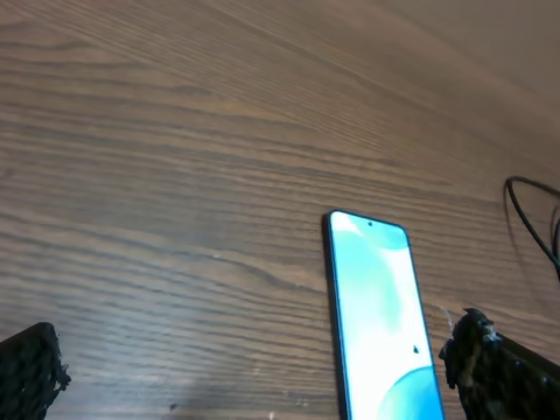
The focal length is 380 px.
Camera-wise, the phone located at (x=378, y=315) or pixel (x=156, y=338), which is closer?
pixel (x=156, y=338)
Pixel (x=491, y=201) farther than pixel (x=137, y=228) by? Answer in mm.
217 mm
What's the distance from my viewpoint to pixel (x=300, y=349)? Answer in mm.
220 mm
